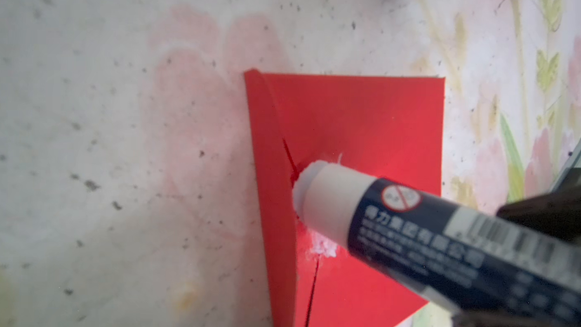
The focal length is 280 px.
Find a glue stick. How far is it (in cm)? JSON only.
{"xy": [470, 259], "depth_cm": 6.1}
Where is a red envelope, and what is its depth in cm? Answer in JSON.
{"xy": [365, 122], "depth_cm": 11.3}
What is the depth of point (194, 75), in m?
0.076
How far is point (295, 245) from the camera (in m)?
0.086
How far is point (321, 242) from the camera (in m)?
0.104
